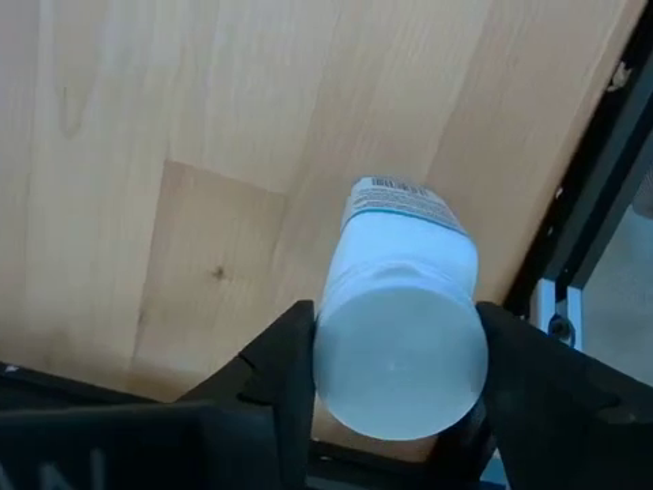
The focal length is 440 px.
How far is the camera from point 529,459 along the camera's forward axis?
73 millimetres

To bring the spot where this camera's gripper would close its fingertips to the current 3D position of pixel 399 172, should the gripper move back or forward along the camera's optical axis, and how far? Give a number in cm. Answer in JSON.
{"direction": "forward", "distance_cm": 7.1}

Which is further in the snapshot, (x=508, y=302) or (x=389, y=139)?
(x=508, y=302)

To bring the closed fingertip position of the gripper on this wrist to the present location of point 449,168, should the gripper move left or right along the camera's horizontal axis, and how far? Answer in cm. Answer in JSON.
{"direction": "right", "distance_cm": 3.3}

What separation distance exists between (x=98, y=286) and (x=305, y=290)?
95mm

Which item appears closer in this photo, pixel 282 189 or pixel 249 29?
pixel 249 29

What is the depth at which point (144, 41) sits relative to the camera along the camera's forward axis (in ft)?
0.553

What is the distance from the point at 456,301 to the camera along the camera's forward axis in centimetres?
8.4

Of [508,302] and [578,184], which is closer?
[578,184]

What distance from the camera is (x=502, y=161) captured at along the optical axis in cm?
17.5

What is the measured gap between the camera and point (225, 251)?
0.198 metres

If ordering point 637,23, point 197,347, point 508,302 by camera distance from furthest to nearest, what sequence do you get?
point 197,347, point 508,302, point 637,23

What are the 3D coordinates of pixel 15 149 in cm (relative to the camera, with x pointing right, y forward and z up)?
(-12.7, 18.7, 3.9)

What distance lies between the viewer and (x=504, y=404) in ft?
0.269

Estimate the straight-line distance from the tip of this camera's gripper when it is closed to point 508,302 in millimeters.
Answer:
109

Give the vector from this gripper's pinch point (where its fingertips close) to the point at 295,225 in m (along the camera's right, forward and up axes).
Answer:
(-0.030, 0.083, 0.028)

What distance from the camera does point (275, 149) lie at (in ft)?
0.590

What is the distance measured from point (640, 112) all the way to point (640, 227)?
108.1cm

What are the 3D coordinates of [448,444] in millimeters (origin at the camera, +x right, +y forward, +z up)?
(62, 217, -101)

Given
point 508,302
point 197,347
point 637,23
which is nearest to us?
point 637,23

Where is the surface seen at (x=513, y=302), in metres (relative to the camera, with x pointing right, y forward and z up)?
(0.084, 0.193, -0.026)

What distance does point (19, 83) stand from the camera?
0.178m

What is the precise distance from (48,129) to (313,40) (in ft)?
0.370

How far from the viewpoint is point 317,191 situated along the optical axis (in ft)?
0.606

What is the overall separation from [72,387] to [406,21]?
219mm

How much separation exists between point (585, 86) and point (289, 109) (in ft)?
0.377

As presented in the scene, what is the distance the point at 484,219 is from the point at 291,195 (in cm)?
8.3
